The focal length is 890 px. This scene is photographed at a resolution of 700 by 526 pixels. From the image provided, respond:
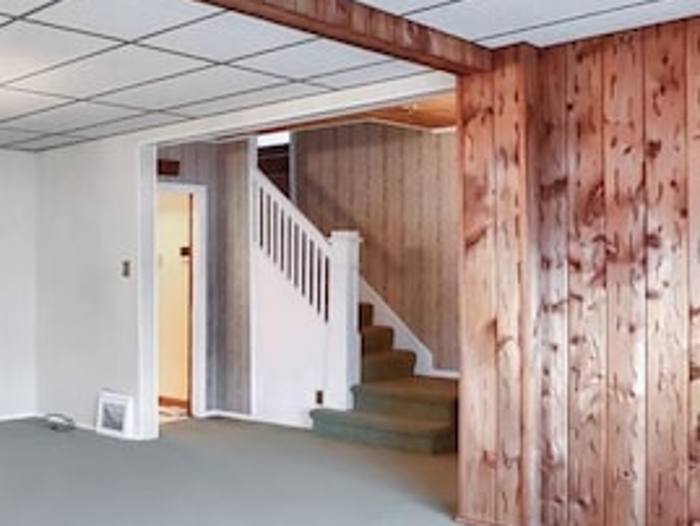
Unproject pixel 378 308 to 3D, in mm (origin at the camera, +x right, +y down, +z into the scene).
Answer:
(227, 432, 8742)

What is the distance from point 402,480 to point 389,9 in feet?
9.92

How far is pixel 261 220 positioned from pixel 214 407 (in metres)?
1.73

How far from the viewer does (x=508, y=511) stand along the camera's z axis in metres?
4.61

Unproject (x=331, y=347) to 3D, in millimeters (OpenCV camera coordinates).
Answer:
(-179, 686, 7364)

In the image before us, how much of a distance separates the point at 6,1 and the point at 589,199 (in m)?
2.83

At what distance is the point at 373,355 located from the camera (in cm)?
790

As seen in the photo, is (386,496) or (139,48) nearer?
(139,48)

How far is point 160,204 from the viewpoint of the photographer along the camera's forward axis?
26.7ft

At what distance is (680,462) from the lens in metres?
4.33

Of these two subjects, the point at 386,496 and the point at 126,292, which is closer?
the point at 386,496

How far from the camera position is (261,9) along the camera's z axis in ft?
10.7

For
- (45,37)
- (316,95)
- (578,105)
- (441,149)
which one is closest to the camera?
(45,37)

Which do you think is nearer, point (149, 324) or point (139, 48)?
point (139, 48)

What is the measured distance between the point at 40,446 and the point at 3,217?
217 cm

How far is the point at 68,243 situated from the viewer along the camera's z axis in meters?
7.15

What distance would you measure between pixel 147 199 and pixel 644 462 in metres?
3.90

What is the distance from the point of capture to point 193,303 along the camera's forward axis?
7.74m

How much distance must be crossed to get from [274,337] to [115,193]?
1.88 metres

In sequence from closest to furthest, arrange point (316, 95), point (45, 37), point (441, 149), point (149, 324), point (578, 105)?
point (45, 37) < point (578, 105) < point (316, 95) < point (149, 324) < point (441, 149)

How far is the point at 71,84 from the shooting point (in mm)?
4820

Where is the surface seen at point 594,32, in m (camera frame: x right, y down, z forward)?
(1.08, -1.06, 4.41)

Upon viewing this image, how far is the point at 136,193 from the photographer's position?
6.65 m
